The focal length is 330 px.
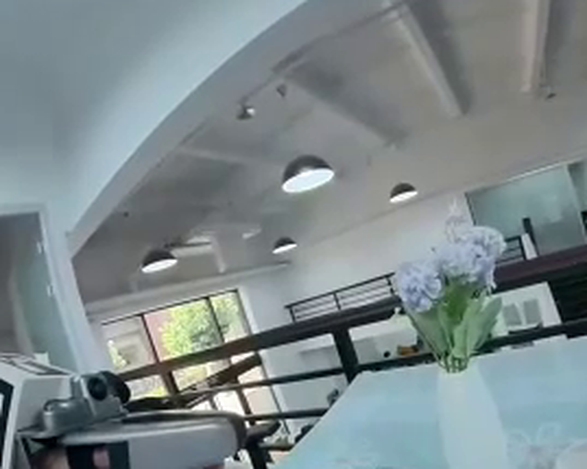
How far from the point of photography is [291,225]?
6862mm

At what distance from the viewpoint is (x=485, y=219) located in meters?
5.66

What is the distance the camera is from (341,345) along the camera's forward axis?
4.160 ft

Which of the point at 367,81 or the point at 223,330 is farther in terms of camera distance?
the point at 223,330

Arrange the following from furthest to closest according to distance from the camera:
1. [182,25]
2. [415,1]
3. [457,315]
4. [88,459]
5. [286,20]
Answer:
[415,1]
[182,25]
[286,20]
[457,315]
[88,459]

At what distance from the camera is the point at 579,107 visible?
4400mm

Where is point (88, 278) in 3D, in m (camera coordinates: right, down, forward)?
(-3.119, 0.549, 4.798)

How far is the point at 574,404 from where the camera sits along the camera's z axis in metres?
0.40

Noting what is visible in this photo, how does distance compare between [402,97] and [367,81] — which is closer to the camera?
[367,81]

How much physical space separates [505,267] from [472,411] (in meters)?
0.80

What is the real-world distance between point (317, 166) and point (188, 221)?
3.30 meters

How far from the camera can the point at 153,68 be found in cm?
188.3

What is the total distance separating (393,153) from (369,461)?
626.4cm

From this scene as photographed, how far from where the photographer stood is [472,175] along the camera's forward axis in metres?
5.50

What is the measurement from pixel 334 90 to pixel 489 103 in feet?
10.25

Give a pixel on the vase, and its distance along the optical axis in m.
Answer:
(468,422), 0.278 m

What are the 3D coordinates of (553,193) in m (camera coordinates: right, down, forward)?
(4.621, -0.964, 4.899)

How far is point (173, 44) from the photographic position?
1.78 metres
